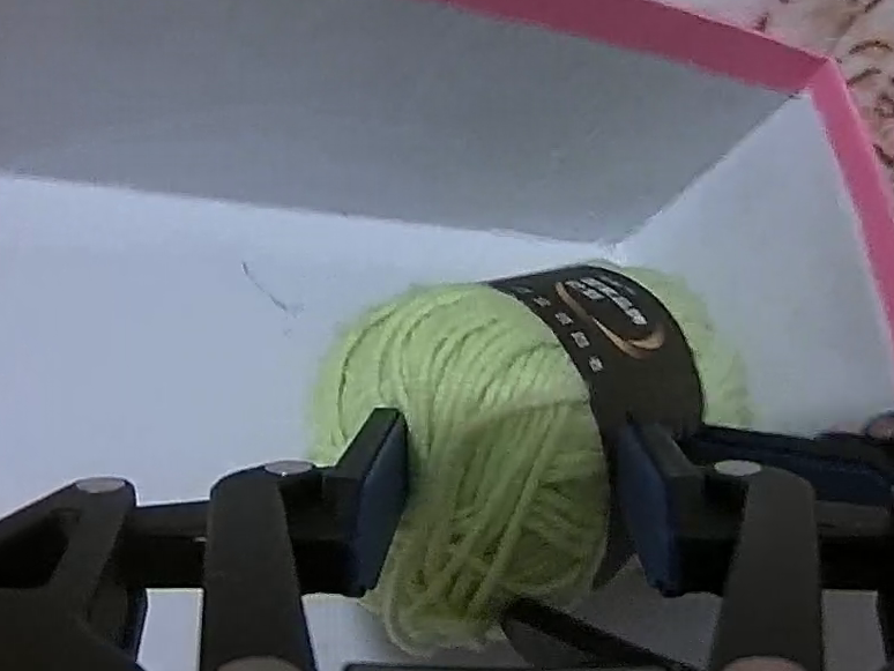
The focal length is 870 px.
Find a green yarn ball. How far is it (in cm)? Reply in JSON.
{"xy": [505, 514], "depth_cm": 14.1}
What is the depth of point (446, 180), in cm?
23.8
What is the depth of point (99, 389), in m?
0.20
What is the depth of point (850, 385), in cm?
19.3
